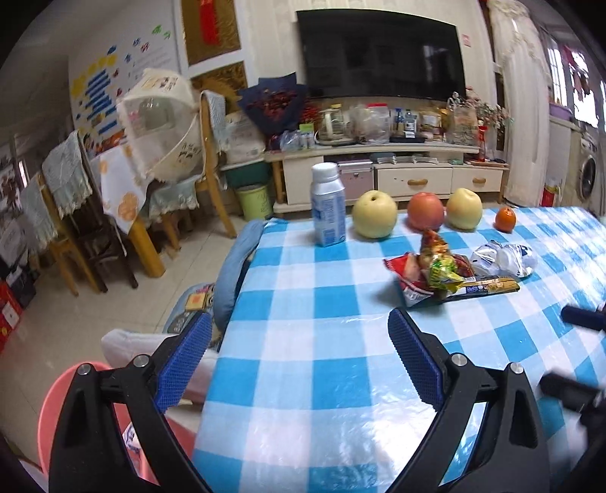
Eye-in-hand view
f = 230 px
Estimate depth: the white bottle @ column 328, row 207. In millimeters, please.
357 mm

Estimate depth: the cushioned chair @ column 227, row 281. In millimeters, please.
346 mm

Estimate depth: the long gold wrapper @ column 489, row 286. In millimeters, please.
232 mm

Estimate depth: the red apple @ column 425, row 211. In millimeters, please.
365 mm

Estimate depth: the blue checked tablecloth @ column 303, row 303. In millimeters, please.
292 mm

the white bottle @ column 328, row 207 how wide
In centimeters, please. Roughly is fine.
5 cm

